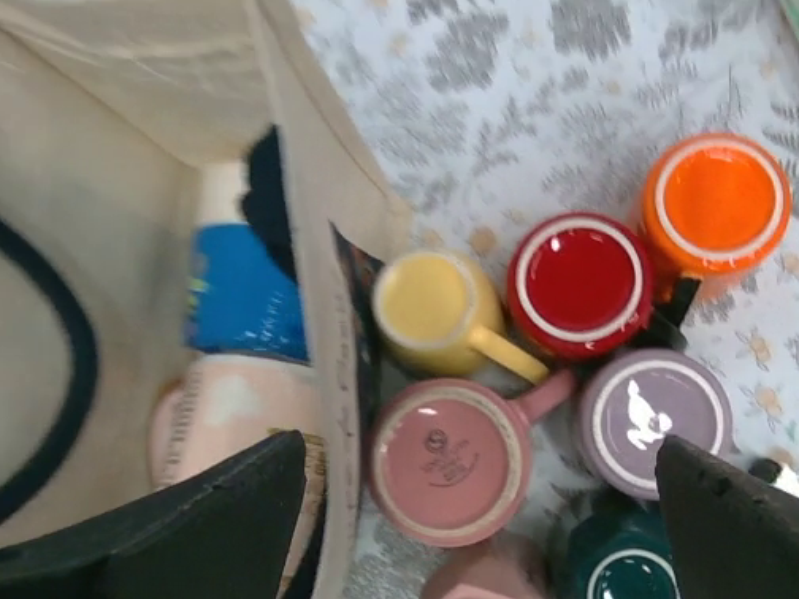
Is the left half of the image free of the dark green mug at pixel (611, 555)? Yes
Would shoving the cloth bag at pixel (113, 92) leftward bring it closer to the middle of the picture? No
